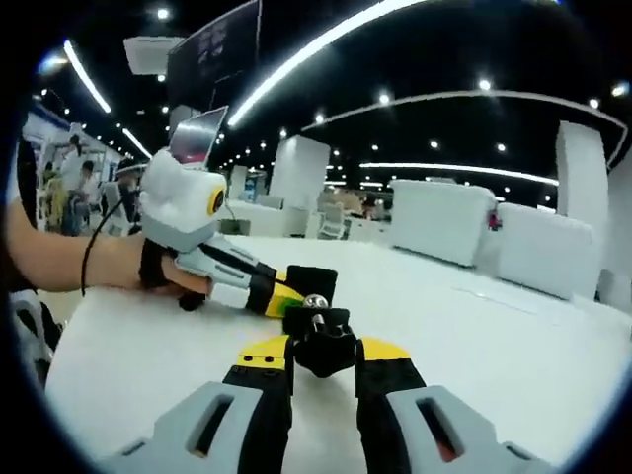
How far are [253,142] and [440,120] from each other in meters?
4.562

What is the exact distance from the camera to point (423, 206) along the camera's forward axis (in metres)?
0.735

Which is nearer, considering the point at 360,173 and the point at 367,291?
the point at 367,291

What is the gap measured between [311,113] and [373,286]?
14.161 ft

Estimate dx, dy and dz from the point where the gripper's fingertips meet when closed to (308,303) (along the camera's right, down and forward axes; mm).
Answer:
(-27, -2, 37)

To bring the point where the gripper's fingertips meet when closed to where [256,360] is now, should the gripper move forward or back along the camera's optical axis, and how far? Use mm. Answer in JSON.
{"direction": "back", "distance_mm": 54}

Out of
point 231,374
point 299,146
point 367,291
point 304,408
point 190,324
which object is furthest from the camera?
point 299,146

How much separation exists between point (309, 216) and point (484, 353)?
143.19 inches

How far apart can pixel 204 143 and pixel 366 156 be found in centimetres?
494.2

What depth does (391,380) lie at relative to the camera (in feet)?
0.204

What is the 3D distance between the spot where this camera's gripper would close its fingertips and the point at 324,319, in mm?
25

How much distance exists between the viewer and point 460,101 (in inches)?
89.27

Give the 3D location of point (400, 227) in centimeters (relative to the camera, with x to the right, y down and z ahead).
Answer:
(30.1, -4.2, 82.7)

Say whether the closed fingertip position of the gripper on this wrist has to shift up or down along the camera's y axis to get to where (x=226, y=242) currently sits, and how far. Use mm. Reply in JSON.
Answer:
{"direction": "up", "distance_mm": 50}

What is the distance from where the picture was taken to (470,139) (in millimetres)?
3127

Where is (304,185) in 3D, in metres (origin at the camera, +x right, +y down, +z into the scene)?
(-0.536, -1.237, 4.784)

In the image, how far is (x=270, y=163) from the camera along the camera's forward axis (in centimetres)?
523.9

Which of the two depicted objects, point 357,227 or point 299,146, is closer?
point 357,227

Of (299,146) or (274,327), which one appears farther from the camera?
(299,146)

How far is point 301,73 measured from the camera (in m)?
2.507

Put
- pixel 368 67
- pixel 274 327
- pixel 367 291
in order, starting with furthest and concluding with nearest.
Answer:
pixel 368 67 → pixel 367 291 → pixel 274 327

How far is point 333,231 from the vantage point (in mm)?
3493

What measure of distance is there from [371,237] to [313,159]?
117.41 inches

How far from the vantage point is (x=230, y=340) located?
13.8 centimetres

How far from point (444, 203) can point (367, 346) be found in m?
0.723

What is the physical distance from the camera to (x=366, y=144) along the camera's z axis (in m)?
4.743

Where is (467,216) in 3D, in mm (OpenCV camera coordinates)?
(483, -73, 602)
